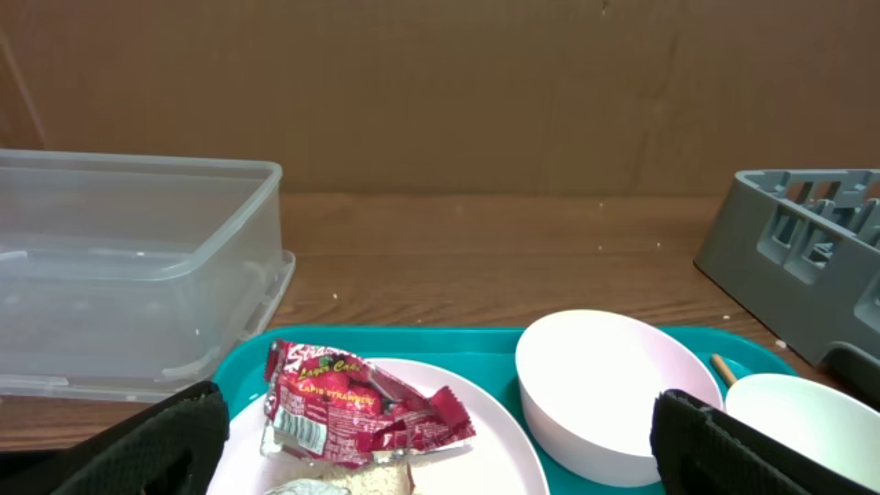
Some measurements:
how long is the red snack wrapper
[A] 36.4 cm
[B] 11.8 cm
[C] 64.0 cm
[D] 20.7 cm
B
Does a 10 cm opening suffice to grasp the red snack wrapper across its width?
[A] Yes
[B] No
A
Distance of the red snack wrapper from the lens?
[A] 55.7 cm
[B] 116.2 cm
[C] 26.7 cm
C
